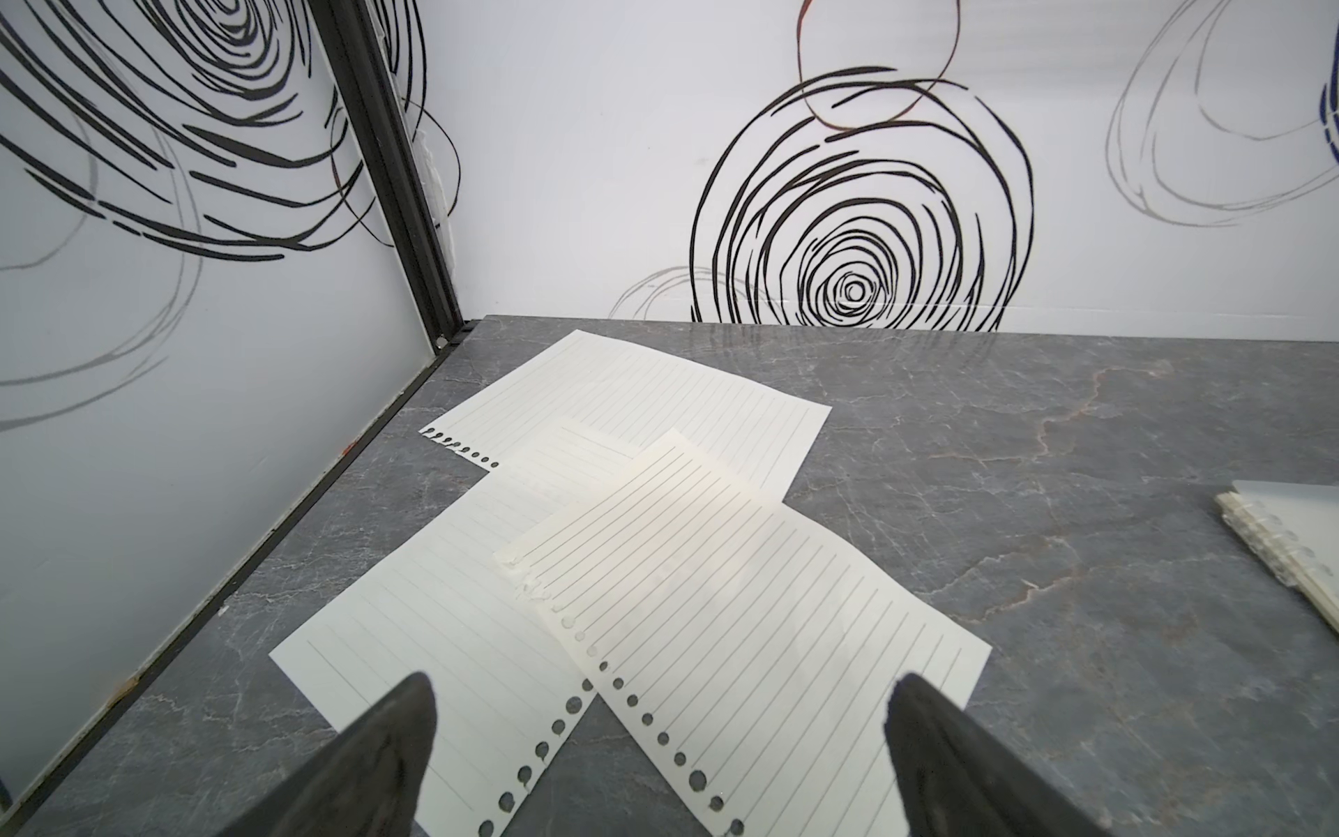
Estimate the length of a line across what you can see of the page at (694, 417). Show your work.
Actual size ≈ 26.3 cm
Edges: (478, 393), (818, 431)
Apparent size = √((818 - 478)² + (431 - 393)²) = 342 px
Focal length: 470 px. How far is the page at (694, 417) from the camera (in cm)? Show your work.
Distance from the camera = focal length × actual size / apparent size = 470 × 26.3 / 342 = 36.1 cm
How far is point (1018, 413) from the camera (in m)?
0.340
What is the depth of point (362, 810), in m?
0.072
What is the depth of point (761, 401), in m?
0.359
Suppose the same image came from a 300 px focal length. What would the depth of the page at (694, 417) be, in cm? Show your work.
Distance from the camera = focal length × actual size / apparent size = 300 × 26.3 / 342 = 23.1 cm
